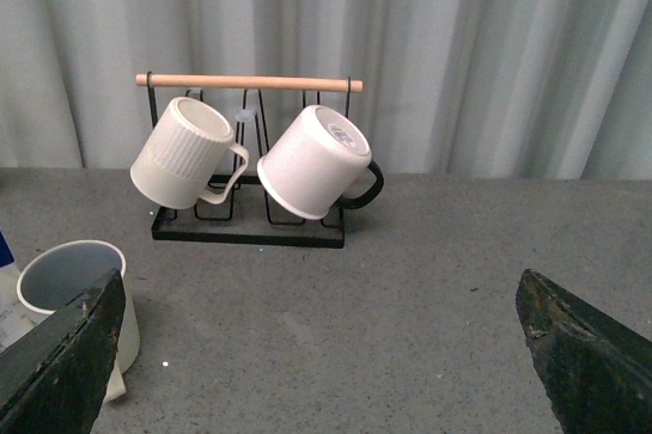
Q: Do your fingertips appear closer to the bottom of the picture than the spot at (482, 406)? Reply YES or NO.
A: NO
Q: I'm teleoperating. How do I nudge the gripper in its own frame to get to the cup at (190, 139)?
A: left by 90 mm, then down by 137 mm, then forward by 350 mm
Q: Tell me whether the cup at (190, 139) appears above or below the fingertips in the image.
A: above
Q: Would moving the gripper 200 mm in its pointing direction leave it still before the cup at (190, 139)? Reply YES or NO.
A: YES
